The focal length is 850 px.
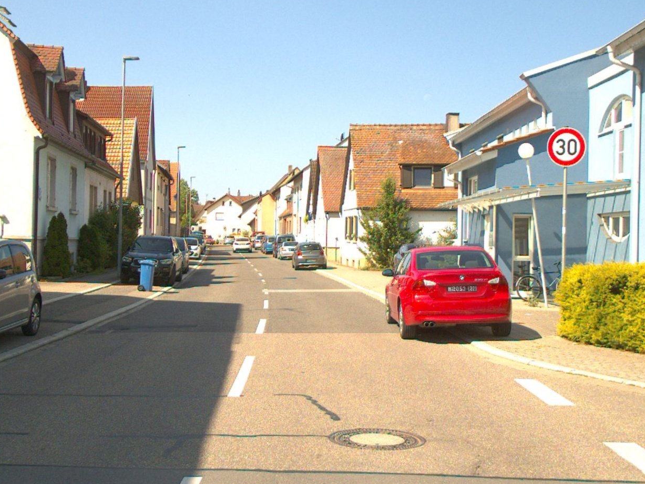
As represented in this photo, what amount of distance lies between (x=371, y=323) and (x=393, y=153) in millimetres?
31203

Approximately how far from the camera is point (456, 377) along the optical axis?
33.5ft

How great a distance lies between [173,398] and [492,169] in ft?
57.0

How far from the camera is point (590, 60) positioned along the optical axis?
23697mm

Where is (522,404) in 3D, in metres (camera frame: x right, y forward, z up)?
(1.94, 8.41, -1.51)

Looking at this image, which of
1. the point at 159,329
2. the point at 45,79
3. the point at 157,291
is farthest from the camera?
the point at 45,79

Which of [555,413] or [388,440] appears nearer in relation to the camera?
[388,440]

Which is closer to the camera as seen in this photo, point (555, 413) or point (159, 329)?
point (555, 413)

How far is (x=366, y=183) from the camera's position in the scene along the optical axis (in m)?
46.6

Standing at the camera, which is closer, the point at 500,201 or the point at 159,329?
the point at 159,329

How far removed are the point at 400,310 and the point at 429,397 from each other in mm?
4913

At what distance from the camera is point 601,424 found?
764 centimetres

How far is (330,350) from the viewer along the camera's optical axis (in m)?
12.6

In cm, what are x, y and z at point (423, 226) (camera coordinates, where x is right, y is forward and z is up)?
(531, 4520, 79)

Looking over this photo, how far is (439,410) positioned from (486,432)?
953 mm

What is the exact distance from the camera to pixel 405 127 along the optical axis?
1910 inches

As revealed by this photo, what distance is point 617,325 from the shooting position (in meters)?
12.2

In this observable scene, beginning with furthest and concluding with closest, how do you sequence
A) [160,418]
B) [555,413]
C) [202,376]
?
[202,376] → [555,413] → [160,418]

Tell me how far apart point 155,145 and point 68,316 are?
50442 mm

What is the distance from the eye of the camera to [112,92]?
63125 mm

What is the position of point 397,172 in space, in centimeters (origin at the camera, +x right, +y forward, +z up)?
(408, 4688, 364)

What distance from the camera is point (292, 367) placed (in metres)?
10.7

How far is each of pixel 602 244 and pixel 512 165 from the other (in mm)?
3097
